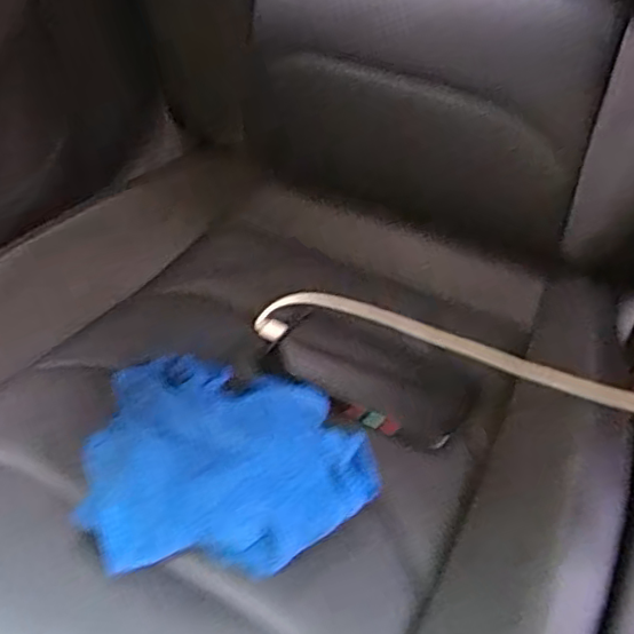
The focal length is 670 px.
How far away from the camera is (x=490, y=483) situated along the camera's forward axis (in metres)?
0.44

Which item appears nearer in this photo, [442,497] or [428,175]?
[442,497]

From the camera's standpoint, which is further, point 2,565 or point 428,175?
point 428,175

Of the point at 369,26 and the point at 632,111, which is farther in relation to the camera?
the point at 369,26

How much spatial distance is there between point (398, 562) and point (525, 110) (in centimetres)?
33.4

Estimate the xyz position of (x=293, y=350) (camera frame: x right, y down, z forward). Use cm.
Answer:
(-2.8, 4.0, 79.7)

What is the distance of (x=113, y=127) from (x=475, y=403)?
1.509 feet

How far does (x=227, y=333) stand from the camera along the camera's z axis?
0.59 metres

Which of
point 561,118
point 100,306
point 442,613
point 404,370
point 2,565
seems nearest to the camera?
point 442,613

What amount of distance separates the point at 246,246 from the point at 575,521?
1.289 ft

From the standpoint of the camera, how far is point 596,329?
1.709 ft

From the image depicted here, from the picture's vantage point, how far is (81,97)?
0.68 metres

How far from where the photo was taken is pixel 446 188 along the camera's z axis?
1.939 ft

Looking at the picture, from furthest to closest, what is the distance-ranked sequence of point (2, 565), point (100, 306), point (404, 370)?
1. point (404, 370)
2. point (100, 306)
3. point (2, 565)

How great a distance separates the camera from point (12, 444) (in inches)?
18.43

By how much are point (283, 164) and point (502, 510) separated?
0.39 meters

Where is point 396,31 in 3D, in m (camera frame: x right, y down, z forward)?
(0.064, -0.229, 0.539)

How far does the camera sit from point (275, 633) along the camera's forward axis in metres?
0.37

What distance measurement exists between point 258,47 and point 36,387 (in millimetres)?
343

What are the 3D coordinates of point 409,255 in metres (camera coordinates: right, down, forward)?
(0.087, -0.058, 0.637)

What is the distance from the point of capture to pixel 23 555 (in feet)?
1.39

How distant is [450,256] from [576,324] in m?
0.13

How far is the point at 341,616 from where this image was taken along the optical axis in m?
0.38
